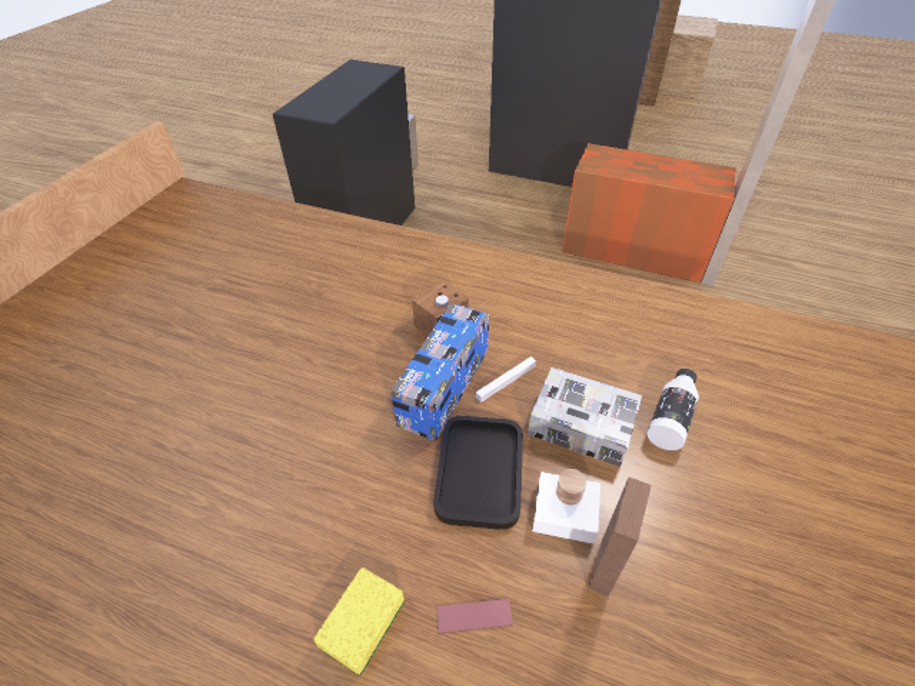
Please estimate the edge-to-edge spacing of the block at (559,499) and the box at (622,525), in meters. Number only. 0.008
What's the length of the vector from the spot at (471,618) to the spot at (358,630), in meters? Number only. 0.129
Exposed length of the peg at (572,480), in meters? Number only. 0.030
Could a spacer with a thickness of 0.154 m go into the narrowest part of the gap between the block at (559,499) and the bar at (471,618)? no
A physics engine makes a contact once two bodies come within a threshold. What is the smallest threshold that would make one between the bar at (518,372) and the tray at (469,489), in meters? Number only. 0.040
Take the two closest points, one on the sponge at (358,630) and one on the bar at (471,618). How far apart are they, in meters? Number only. 0.039
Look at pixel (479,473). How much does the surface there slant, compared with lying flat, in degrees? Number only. 0
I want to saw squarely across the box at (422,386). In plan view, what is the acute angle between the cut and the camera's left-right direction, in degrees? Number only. 25
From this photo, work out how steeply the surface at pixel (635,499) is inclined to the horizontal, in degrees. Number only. 0
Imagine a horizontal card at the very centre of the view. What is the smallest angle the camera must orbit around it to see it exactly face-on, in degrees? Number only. 44
